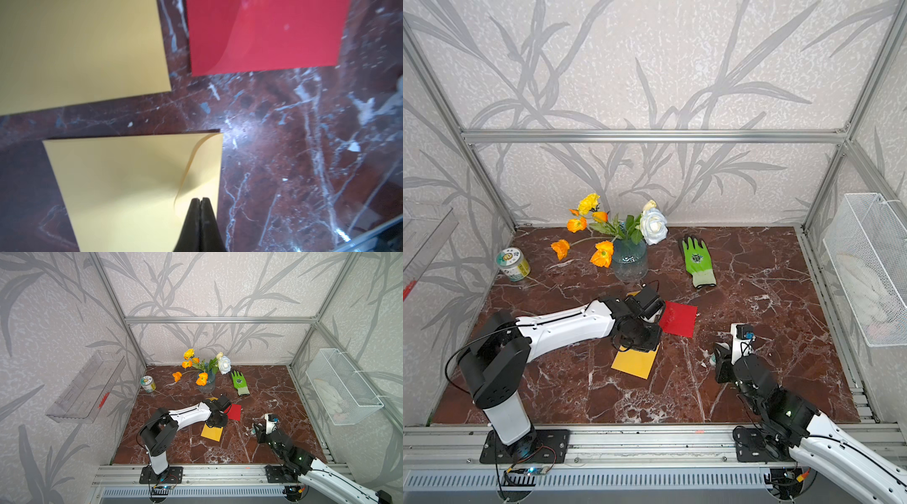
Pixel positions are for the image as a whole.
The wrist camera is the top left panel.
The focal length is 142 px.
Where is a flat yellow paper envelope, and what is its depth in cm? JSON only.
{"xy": [122, 185], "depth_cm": 10.1}
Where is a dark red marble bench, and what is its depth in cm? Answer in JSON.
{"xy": [283, 152], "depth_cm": 12.3}
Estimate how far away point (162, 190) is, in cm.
10.8
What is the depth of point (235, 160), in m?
0.12
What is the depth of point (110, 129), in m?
0.09
